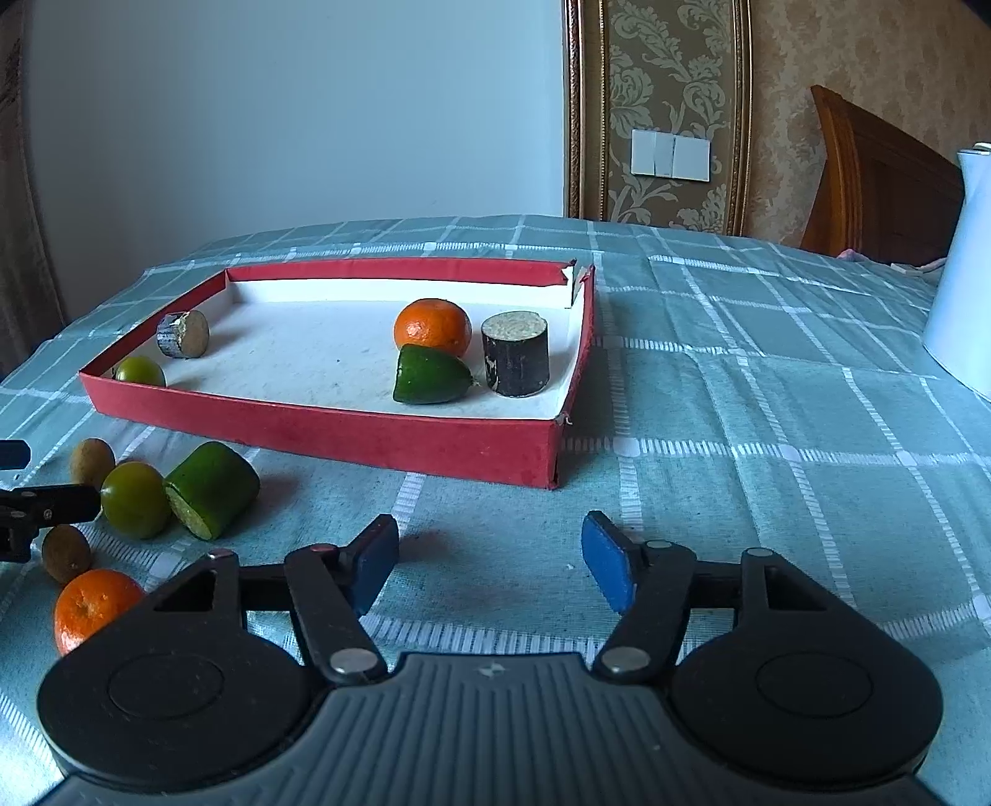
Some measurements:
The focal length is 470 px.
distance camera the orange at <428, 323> 24.7 cm
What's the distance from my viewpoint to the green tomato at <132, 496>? 14.9 cm
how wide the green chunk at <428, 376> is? 2.7 cm
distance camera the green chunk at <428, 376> 22.6 cm
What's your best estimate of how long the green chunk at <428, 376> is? 3.9 cm
